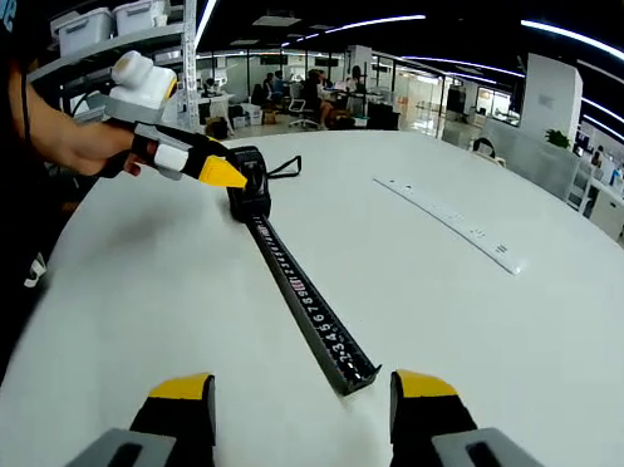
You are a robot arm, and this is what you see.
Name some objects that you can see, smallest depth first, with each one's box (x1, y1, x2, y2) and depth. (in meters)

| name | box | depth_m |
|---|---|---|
| black tape measure | [229, 147, 380, 395] | 0.157 |
| white power strip | [374, 178, 524, 275] | 0.314 |
| white desk | [197, 93, 234, 129] | 3.727 |
| white plastic storage bin | [241, 103, 262, 126] | 4.233 |
| office chair | [288, 84, 320, 129] | 4.573 |
| office chair | [250, 84, 266, 107] | 5.145 |

